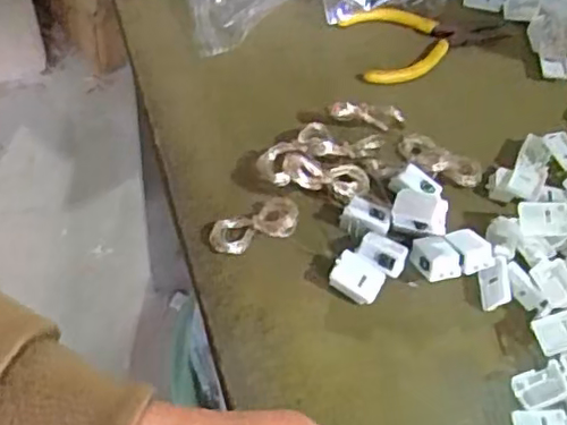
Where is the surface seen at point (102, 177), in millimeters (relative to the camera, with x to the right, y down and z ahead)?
(-307, -60, 1181)

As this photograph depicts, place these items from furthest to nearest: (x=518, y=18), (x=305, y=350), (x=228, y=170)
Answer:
(x=518, y=18)
(x=228, y=170)
(x=305, y=350)

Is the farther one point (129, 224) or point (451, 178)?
point (129, 224)

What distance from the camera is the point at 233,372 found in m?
0.355

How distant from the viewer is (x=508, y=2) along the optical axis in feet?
1.641

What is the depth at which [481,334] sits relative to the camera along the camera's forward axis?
1.239ft

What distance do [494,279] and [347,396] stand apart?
0.344 ft

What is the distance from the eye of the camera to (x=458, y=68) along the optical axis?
474 mm

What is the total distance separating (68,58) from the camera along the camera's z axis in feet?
4.315

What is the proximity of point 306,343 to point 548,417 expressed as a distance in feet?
0.410

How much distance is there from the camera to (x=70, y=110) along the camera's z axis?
49.59 inches

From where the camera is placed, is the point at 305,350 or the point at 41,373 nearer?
the point at 41,373

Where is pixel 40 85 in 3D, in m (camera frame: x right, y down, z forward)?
(-0.446, -0.233, 1.274)

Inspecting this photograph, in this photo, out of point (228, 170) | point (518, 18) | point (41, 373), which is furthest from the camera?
point (518, 18)

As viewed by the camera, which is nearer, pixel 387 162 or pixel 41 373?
pixel 41 373

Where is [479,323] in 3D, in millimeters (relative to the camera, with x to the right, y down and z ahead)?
(106, 60, 380)

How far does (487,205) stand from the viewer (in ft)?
1.382

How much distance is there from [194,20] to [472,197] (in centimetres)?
21.2

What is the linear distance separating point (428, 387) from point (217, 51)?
0.811 ft

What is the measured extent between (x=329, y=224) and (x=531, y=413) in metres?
0.143

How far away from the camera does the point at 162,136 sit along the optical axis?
42.2cm

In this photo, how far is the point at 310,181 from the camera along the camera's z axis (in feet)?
1.270

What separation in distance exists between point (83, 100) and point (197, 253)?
97.3cm
